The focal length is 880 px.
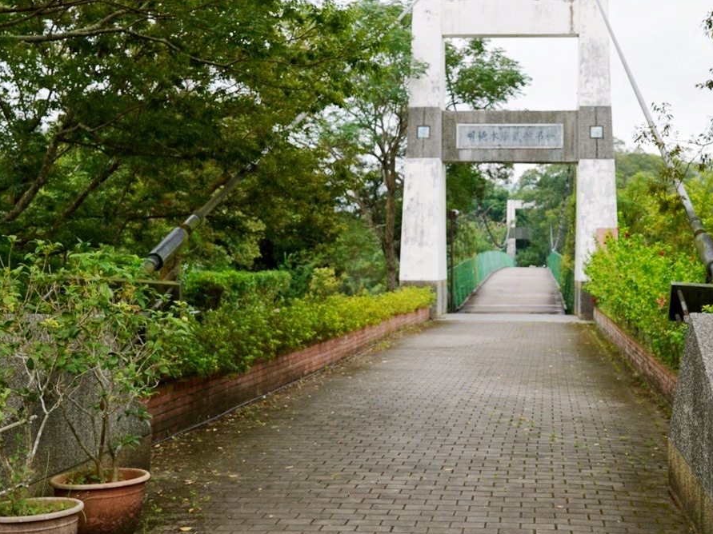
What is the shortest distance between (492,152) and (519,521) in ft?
60.0

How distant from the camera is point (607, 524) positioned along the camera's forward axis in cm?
493

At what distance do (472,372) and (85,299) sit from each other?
25.6 ft

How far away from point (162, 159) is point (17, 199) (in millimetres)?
2227

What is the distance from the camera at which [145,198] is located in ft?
45.7

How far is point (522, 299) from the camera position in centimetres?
3279

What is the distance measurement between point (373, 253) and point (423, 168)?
12.4 meters

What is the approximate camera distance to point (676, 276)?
976 cm

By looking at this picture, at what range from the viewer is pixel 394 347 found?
1534cm

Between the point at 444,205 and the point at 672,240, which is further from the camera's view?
the point at 444,205

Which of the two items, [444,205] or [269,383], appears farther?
[444,205]

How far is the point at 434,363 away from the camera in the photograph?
12877 mm

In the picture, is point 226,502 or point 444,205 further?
point 444,205

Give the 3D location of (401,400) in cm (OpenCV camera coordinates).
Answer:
(48, 141, 937)

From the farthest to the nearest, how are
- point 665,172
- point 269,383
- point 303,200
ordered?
point 303,200 → point 269,383 → point 665,172

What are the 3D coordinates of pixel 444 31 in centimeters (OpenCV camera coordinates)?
(227, -609, 2243)

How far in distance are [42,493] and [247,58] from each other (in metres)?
5.42

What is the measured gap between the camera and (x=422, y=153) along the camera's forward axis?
73.8 ft

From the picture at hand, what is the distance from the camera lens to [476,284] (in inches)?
1468

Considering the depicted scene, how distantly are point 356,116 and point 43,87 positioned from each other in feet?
44.8

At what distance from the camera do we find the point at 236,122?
1189 cm

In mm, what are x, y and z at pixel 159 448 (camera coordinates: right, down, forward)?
(-1472, 1369, 6933)

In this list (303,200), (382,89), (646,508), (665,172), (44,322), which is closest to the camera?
(44,322)
